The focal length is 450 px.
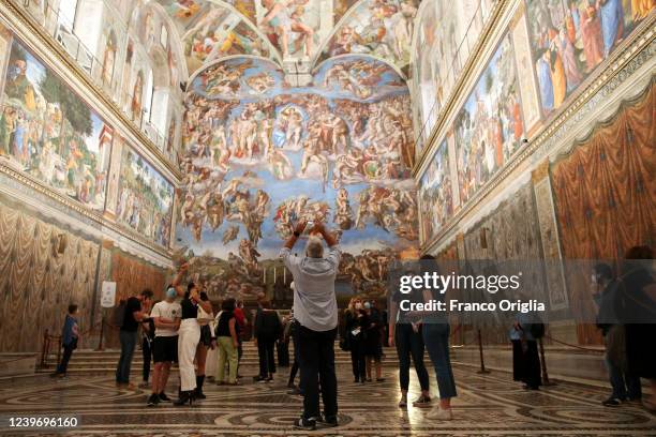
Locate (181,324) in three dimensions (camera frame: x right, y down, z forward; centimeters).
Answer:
(-167, 120, 516)

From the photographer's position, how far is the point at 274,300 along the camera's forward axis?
1991 centimetres

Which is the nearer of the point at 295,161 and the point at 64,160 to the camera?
the point at 64,160

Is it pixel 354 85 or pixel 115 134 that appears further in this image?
pixel 354 85

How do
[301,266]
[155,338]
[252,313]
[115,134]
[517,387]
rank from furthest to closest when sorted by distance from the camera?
1. [252,313]
2. [115,134]
3. [517,387]
4. [155,338]
5. [301,266]

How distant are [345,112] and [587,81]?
16.3 m

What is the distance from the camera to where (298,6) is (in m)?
21.2

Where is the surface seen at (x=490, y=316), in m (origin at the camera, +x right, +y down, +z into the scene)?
(3.89, 2.35, 10.84)

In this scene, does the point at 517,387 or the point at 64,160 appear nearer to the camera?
the point at 517,387

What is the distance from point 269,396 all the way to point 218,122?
1889 centimetres

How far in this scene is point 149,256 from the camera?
60.8 feet

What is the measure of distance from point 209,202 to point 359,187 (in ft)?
23.5

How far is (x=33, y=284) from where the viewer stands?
1089 cm

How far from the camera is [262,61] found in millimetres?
23516

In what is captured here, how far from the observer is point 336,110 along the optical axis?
74.6 ft

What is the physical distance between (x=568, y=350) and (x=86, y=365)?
34.7ft

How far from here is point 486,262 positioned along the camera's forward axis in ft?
38.5

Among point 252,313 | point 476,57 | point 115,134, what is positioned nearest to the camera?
point 476,57

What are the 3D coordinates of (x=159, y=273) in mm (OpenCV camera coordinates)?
(-7209, 2357, 19312)

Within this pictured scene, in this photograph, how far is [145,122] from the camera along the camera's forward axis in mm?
19078

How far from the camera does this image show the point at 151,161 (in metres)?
19.1

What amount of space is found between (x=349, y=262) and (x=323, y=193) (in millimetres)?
3622

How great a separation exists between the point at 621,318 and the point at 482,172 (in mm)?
9572
